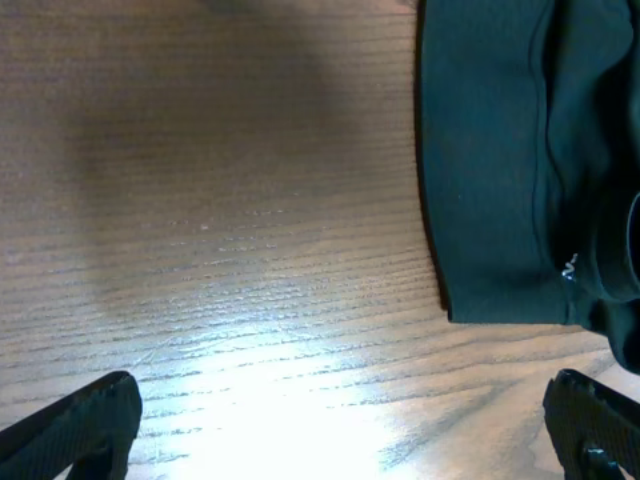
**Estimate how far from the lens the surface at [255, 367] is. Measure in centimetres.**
That's 18.2 cm.

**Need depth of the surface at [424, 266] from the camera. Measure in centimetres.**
Its depth is about 19.9 cm.

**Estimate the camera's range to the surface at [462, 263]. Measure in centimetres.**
The surface at [462, 263] sits about 19.7 cm away.

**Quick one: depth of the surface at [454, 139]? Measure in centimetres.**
Around 19.4 cm.

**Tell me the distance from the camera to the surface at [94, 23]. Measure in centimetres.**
16.1 cm, roughly.

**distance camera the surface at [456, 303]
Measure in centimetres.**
Approximately 19.8 cm.

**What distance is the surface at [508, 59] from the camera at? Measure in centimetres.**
That's 19.9 cm.

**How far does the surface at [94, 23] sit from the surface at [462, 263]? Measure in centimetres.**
Somewhere around 17.6 cm.

